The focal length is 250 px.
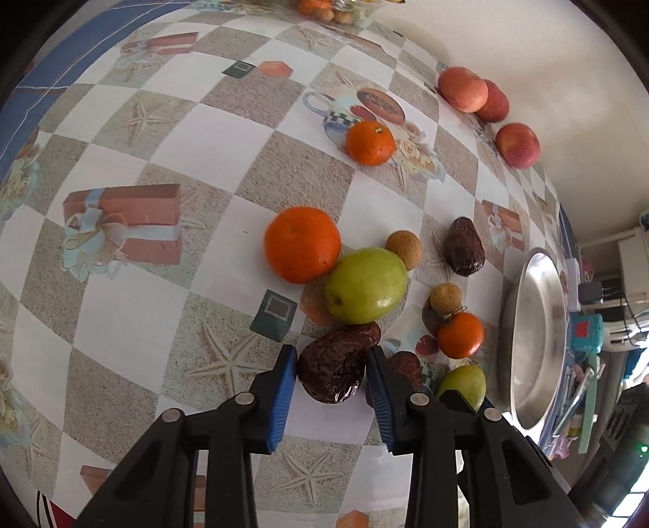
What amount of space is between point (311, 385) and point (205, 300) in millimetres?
70

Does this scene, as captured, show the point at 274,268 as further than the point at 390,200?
No

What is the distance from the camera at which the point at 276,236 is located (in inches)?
4.48

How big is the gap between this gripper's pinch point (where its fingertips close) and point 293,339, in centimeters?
2.1

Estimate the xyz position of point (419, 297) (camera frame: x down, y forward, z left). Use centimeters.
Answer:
(0.9, 17.5, -6.7)

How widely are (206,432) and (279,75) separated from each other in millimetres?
241

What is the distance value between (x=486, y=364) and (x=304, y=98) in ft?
0.952

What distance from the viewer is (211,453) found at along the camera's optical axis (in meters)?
0.050

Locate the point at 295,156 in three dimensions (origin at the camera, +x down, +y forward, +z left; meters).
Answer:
(-0.087, 0.151, 0.023)

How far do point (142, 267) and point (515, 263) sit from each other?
0.359 meters

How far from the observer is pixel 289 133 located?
0.152m

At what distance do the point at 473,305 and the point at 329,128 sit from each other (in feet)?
0.641

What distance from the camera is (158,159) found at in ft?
0.379

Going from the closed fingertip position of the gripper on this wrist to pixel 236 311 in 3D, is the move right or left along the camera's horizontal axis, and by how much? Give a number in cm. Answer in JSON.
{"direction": "left", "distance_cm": 4.9}

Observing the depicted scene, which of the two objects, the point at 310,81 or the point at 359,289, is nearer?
the point at 359,289

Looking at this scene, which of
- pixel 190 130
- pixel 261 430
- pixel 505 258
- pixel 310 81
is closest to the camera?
pixel 261 430

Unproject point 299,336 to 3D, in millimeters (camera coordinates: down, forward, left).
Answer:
(28, 138, 16)

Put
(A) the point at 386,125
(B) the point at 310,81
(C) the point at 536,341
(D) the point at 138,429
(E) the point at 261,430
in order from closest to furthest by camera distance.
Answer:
(E) the point at 261,430 → (D) the point at 138,429 → (B) the point at 310,81 → (A) the point at 386,125 → (C) the point at 536,341

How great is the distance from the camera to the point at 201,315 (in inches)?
4.71

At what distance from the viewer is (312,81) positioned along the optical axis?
0.164 meters

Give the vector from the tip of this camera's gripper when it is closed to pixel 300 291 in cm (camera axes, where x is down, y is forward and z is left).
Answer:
(-3.1, 1.1, 1.6)

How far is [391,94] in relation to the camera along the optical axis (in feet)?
0.638

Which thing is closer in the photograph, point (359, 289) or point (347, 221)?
point (359, 289)

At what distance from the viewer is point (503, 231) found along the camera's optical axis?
0.778ft

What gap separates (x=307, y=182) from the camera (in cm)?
15.2

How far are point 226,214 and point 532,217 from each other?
402 mm

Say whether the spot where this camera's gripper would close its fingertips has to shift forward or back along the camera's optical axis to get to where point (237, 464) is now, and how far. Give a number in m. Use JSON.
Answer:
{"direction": "back", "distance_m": 0.082}
